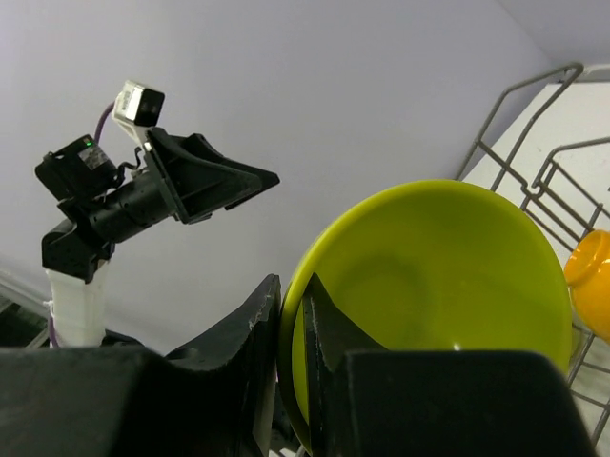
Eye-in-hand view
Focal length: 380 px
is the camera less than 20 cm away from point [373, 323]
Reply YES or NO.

YES

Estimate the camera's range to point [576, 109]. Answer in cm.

59.7 cm

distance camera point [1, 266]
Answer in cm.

80.3 cm

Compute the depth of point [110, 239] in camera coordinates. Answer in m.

0.435 m

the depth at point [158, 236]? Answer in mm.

800 mm

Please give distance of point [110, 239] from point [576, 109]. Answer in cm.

71.1 cm

